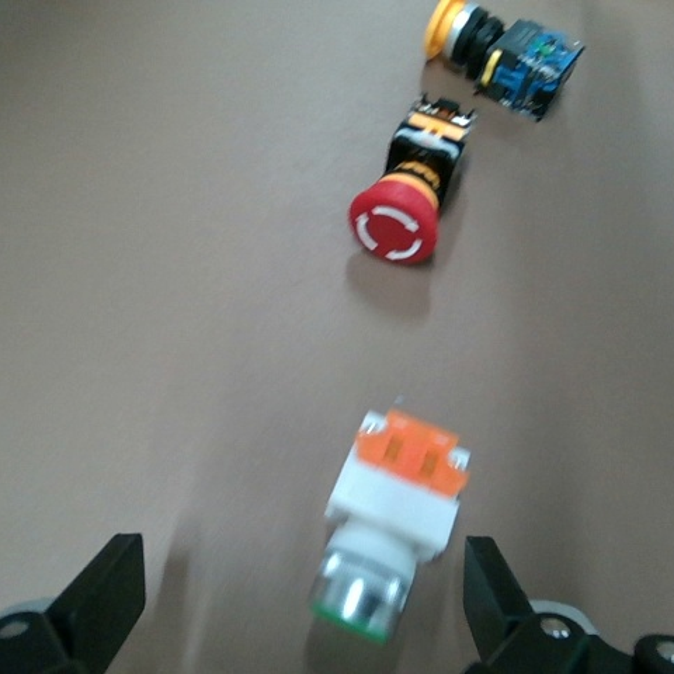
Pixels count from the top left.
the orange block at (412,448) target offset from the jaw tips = 3.4 cm to the right, 2.7 cm up, 1.4 cm forward.
